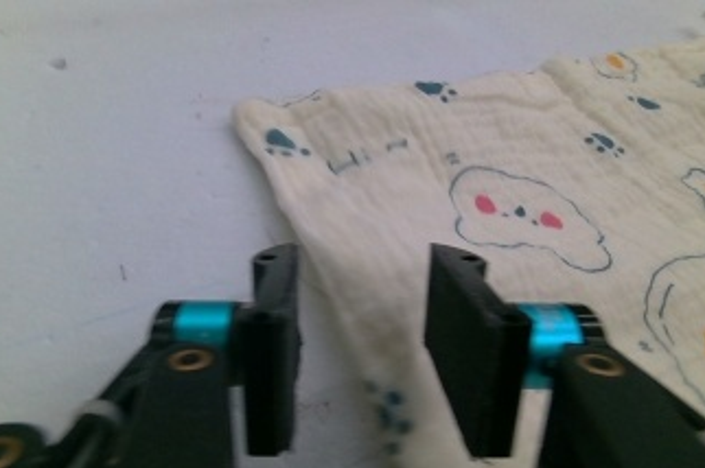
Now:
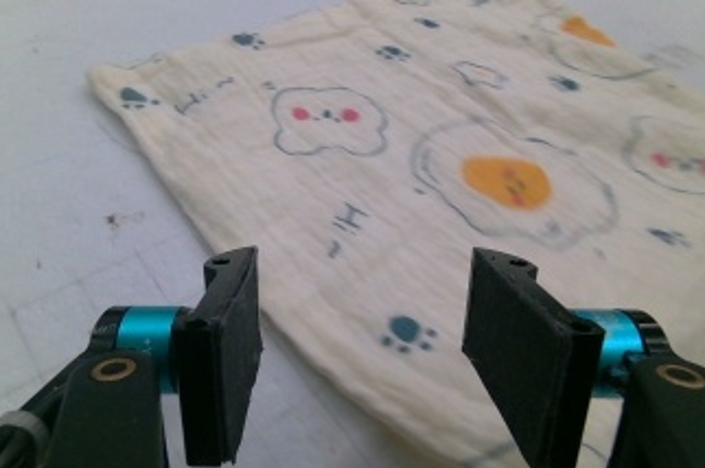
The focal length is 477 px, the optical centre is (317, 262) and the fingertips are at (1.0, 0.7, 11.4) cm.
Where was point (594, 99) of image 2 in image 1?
out of view
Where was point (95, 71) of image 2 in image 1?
[243, 106]
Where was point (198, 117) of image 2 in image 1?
[357, 180]
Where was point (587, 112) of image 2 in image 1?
out of view
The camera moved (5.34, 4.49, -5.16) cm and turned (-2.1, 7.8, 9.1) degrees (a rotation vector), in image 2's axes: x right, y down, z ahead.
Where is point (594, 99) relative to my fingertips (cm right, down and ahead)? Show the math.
In image 1: out of view, so can't triangulate
Estimated depth ≈ 26.5 cm
Right of the camera ≈ 15.5 cm
Down from the camera ≈ -9.2 cm
Offset = (right, down, depth) - fingertips = (15.5, -9.2, 26.5) - (1.0, 0.7, 11.4) = (14.5, -9.9, 15.1) cm
Between the fingers? no
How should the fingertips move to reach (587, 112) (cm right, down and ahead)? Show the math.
In image 1: out of view, so can't triangulate
Estimated depth ≈ 25.6 cm
Right of the camera = (x - centre x) * depth / focal length = (587 - 317) * 25.6 / 477 = 14.5 cm
Down from the camera = (y - centre y) * depth / focal length = (112 - 262) * 25.6 / 477 = -8.1 cm
Offset = (right, down, depth) - fingertips = (14.5, -8.1, 25.6) - (1.0, 0.7, 11.4) = (13.5, -8.8, 14.2) cm
Between the fingers? no
